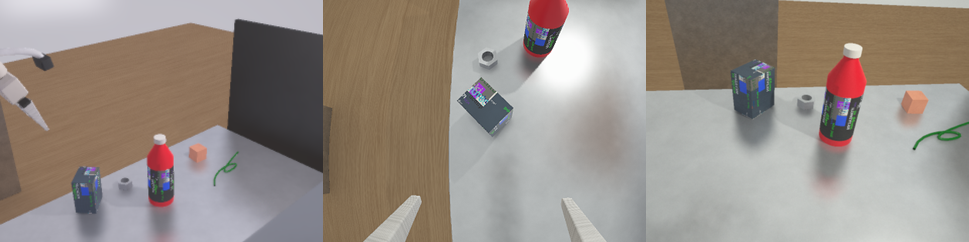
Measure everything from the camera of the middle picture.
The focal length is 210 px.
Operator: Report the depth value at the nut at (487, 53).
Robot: ~42.5 cm
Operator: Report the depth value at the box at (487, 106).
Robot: ~31.9 cm
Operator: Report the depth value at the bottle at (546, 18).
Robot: ~28.8 cm
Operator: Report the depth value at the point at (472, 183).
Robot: ~39.9 cm
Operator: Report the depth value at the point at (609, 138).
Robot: ~38.2 cm
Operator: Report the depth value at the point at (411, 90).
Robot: ~141.7 cm
